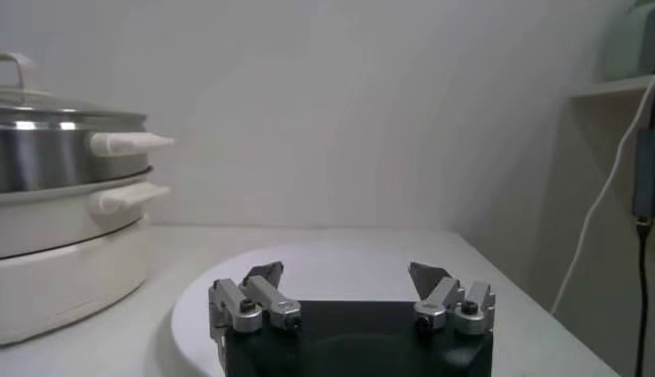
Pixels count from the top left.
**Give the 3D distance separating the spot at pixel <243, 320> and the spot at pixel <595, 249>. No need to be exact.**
80 centimetres

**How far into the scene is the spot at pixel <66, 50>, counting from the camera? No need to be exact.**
64 centimetres

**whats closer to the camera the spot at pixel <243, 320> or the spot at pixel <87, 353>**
The spot at pixel <243, 320>

